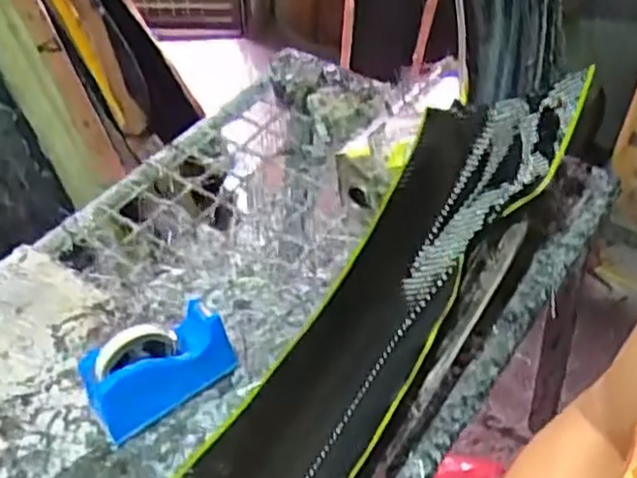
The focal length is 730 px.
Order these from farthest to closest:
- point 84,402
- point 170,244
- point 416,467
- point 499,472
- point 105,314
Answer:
point 499,472
point 170,244
point 105,314
point 84,402
point 416,467

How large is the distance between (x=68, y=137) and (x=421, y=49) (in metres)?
0.898

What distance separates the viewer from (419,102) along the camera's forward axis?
3.364 feet

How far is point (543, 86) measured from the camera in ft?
3.104

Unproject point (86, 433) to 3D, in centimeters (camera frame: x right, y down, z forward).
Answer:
(-25.4, 21.5, 81.7)

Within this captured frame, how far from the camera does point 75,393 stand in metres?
0.861

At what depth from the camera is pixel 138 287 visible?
0.972m

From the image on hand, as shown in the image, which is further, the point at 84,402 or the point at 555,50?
the point at 555,50

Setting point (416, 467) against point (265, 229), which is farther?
point (265, 229)

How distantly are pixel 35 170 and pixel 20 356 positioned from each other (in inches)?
37.43

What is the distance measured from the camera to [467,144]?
0.880 meters

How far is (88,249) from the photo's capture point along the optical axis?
103.7 centimetres

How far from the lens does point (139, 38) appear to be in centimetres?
233.0

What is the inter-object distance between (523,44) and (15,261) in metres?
0.738

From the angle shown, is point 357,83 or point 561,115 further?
point 357,83

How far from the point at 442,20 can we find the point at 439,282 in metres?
1.210

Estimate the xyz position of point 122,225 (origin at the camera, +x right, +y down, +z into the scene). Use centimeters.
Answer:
(-27.9, -1.8, 106.3)

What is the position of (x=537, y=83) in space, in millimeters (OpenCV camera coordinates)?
(290, -205, 949)

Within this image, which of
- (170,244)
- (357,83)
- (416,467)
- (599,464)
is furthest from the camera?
(357,83)

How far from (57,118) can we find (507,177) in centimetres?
115.9

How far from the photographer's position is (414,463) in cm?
77.3

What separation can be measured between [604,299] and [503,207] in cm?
131.6

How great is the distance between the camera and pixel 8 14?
64.96 inches
